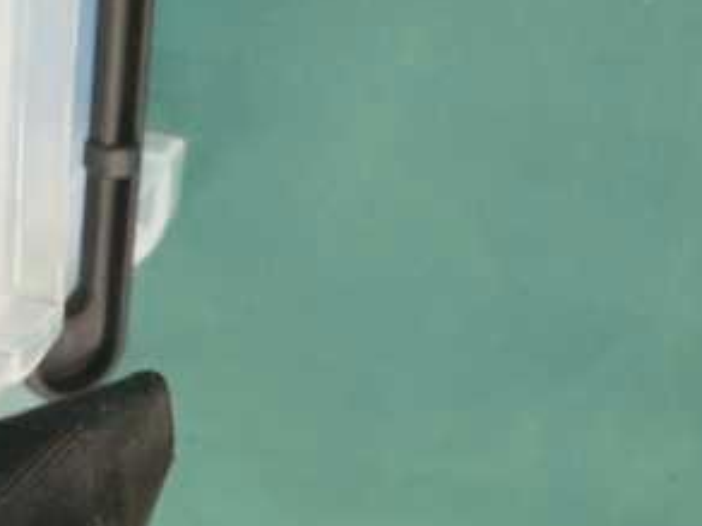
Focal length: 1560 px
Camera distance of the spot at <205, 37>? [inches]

~14.7 in.

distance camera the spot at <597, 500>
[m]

~0.407 m.

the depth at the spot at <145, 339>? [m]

~0.407 m.

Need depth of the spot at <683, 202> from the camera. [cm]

~37.4 cm.

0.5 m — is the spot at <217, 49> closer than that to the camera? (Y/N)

Y.

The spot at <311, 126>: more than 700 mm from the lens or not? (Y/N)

N.

